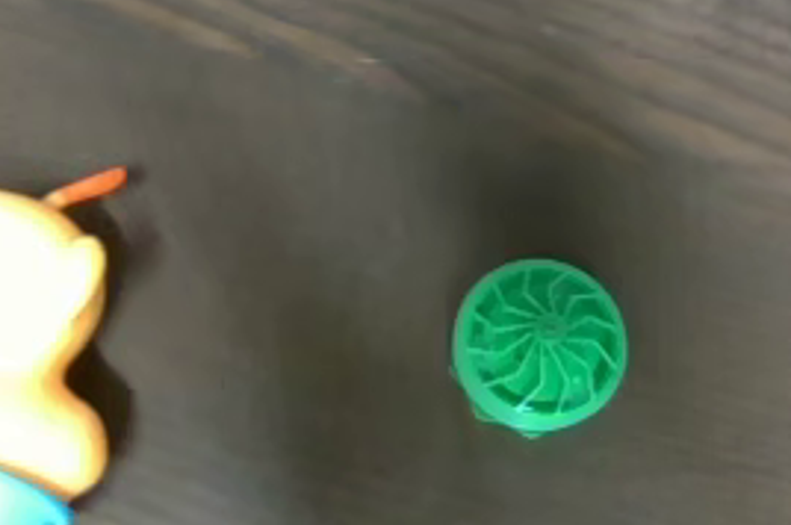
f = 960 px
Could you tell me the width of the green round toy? roughly 5.1cm
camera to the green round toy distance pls roughly 27.9cm
